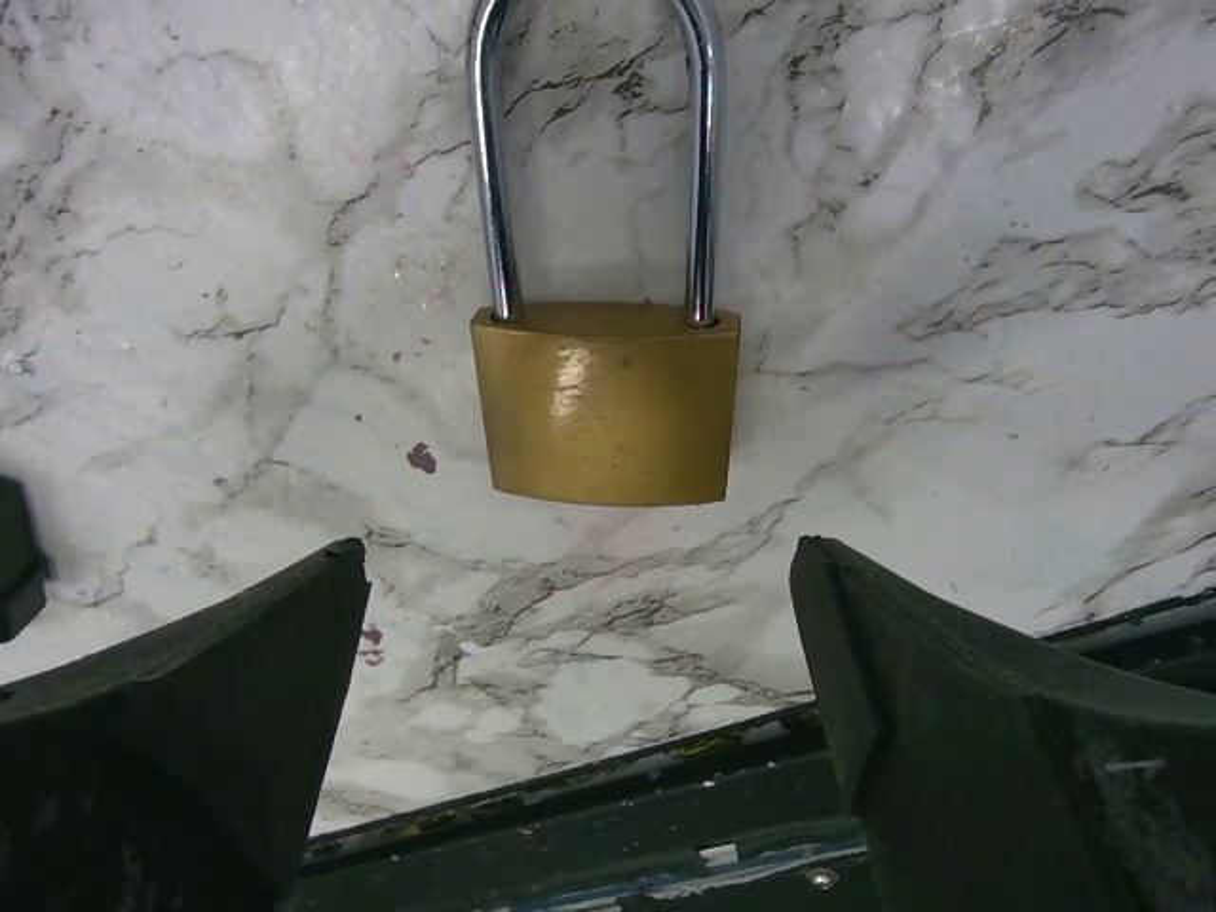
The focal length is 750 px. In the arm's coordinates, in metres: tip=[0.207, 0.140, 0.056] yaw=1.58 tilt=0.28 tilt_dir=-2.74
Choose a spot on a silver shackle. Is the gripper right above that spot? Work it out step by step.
Silver shackle: pixel (707, 33)
Spot straight below the gripper: (601, 478)
Error right in the image ≈ 0.020 m
Error up in the image ≈ 0.089 m
Image right, in the arm's axes = (cos(yaw), sin(yaw)) = (cos(1.58), sin(1.58)) = (-0.009, 1.000)
Image up, in the arm's axes = (-sin(yaw), cos(yaw)) = (-1.000, -0.009)
Move = error right × image right + error up × image up = 0.020 × (-0.009, 1.000) + 0.089 × (-1.000, -0.009) = (-0.089, 0.019) m
Target = tip + move = (0.207, 0.140) + (-0.089, 0.019) = (0.118, 0.159) m
Distance to move = √((-0.089)² + 0.019²) = 0.091 m
Lined up (within 0.02 m)? 0.091 ≥ 0.02, so no
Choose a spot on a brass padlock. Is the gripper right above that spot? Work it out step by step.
Brass padlock: pixel (610, 394)
Spot straight below the gripper: (601, 478)
Error right in the image ≈ 0.003 m
Error up in the image ≈ 0.022 m
Image right, in the arm's axes = (cos(yaw), sin(yaw)) = (cos(1.58), sin(1.58)) = (-0.009, 1.000)
Image up, in the arm's axes = (-sin(yaw), cos(yaw)) = (-1.000, -0.009)
Move = error right × image right + error up × image up = 0.003 × (-0.009, 1.000) + 0.022 × (-1.000, -0.009) = (-0.022, 0.003) m
Target = tip + move = (0.207, 0.140) + (-0.022, 0.003) = (0.185, 0.143) m
Distance to move = √((-0.022)² + 0.003²) = 0.022 m
Lined up (within 0.02 m)? 0.022 ≥ 0.02, so no
